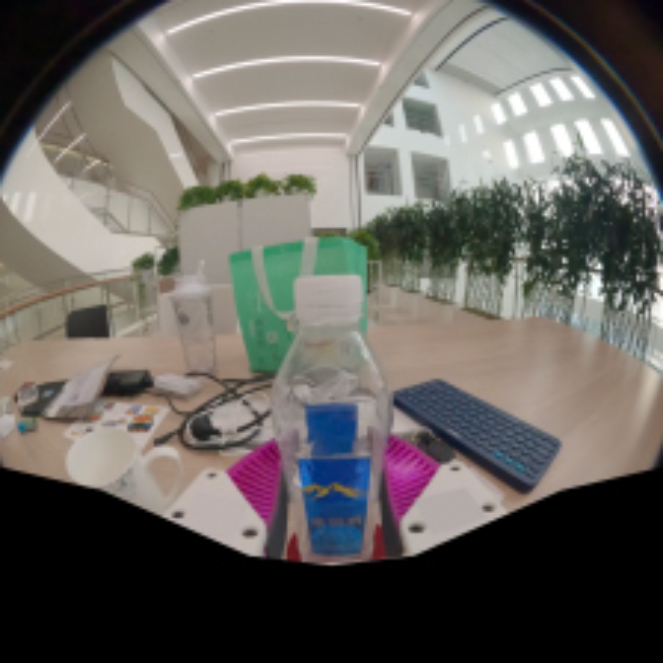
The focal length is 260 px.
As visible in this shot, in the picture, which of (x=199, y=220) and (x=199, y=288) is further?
(x=199, y=220)

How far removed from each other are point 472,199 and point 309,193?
1962 mm

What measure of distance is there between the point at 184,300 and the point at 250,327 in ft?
0.52

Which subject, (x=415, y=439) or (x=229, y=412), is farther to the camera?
(x=229, y=412)

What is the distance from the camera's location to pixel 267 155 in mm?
6189

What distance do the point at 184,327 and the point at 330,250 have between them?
34.4 centimetres

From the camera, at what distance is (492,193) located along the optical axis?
2212mm

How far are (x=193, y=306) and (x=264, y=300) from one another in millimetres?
155

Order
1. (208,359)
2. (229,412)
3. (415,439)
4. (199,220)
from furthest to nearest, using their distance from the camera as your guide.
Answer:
1. (199,220)
2. (208,359)
3. (229,412)
4. (415,439)

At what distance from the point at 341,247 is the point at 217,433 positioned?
38.9 cm

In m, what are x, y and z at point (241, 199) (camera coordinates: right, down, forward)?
(-1.041, -1.475, 2.532)

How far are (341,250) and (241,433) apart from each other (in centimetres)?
36.6

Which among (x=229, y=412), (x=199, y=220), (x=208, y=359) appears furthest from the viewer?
(x=199, y=220)

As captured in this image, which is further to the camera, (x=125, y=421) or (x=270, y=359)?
(x=270, y=359)

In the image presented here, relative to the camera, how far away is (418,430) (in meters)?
0.33

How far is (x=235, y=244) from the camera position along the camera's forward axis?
2.63m

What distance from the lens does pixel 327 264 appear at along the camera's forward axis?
1.610ft

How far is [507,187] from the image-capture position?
2.06 m

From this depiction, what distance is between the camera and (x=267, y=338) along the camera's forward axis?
1.796 feet

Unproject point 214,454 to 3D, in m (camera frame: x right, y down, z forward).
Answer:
(-0.159, 0.167, 0.292)

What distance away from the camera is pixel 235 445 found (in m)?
0.30

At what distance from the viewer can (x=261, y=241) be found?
8.800 ft

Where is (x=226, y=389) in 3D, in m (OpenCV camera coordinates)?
(-0.205, 0.114, 0.459)
